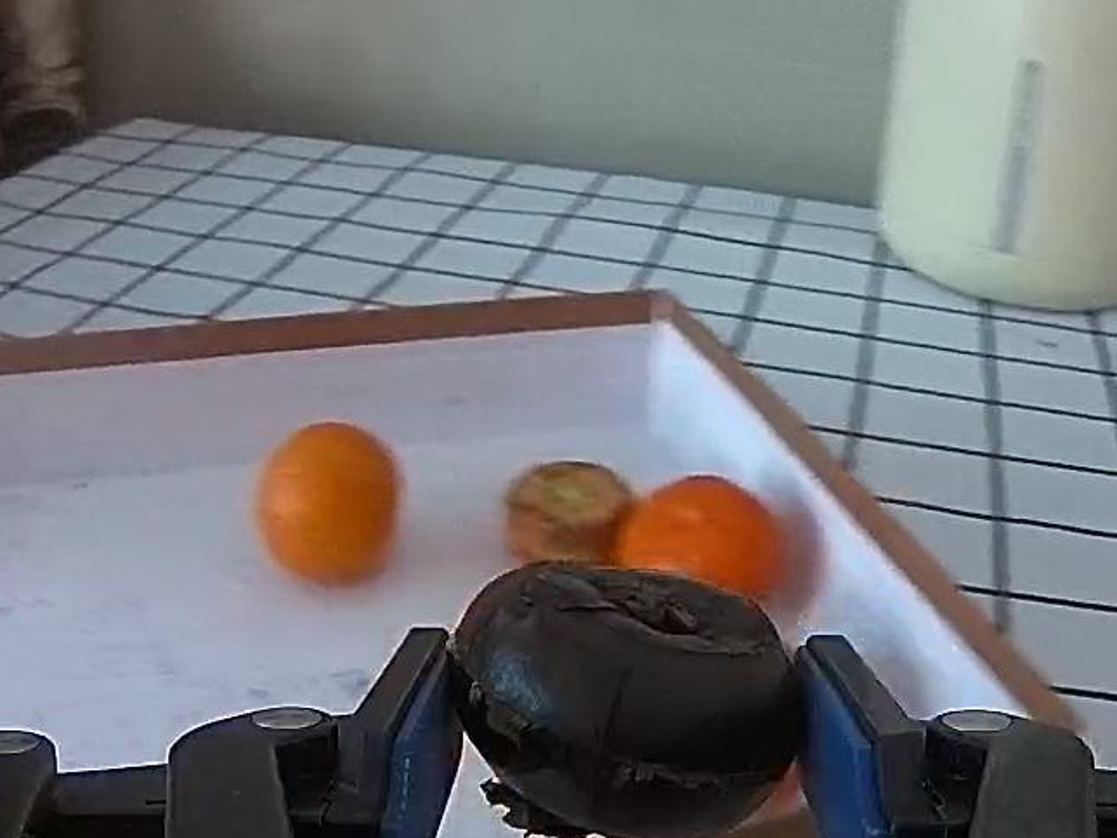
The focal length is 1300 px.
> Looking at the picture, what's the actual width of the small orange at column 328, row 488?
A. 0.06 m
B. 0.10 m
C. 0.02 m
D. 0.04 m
D.
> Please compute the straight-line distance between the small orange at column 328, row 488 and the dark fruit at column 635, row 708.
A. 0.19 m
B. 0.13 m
A.
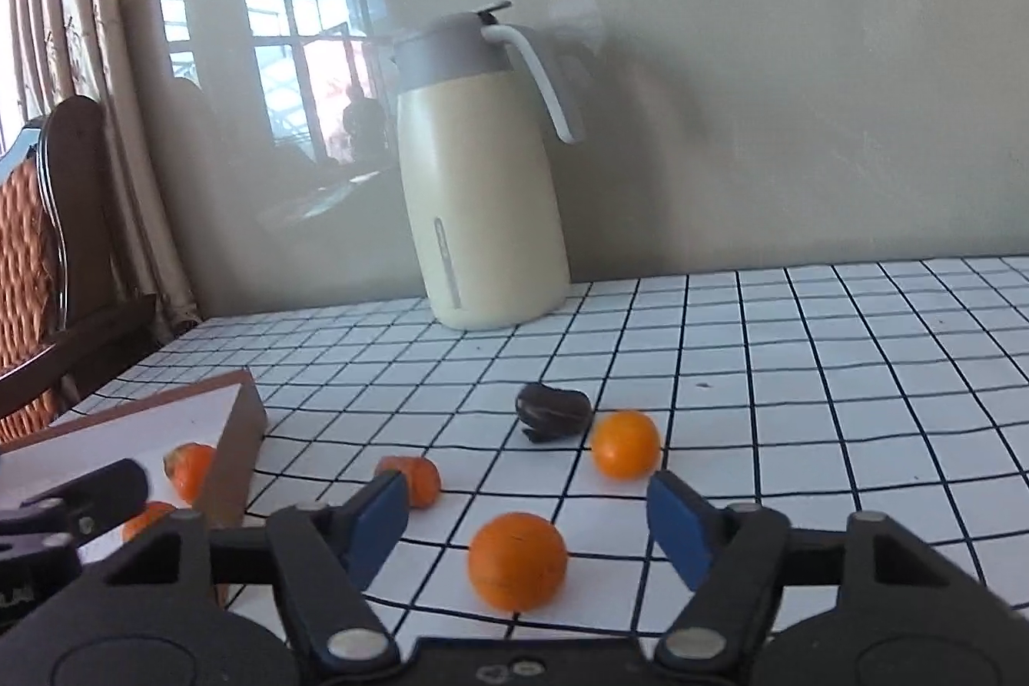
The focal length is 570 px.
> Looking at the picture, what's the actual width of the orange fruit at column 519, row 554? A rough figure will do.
0.04 m
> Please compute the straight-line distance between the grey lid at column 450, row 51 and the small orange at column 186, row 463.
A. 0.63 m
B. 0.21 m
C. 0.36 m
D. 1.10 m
C.
